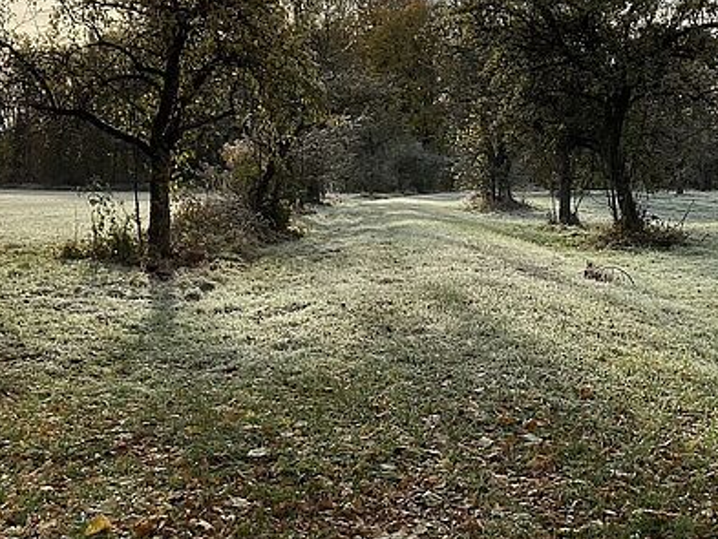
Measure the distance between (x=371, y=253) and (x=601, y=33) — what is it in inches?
350

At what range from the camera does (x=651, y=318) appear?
11.9 m

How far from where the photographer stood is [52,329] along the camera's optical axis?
1033 cm

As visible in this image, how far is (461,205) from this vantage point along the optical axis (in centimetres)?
3876

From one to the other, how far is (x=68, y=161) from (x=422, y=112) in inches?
959

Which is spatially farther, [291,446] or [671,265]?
[671,265]

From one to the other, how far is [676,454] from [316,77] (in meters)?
11.8

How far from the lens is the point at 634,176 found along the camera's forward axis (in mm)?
26345

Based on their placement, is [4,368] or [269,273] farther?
[269,273]

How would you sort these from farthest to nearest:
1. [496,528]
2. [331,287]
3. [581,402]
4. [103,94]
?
[103,94] > [331,287] > [581,402] > [496,528]

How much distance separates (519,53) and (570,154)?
6.88 meters

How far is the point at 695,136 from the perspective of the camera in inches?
1507

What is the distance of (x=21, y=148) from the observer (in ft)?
191

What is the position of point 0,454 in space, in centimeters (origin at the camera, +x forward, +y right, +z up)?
(676, -264, -137)

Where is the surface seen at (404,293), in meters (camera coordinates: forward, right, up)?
(12.90, 0.72, -0.36)

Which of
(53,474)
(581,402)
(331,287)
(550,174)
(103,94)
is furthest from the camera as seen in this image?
(550,174)

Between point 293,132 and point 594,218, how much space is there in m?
14.2

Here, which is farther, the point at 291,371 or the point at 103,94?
the point at 103,94

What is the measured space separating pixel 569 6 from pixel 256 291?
40.0 feet

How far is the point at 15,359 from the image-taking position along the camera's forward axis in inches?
360

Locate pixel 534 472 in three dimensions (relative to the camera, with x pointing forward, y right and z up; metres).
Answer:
(6.33, 1.33, -1.54)

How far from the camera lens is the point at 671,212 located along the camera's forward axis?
3679 cm

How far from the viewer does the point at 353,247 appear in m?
19.9
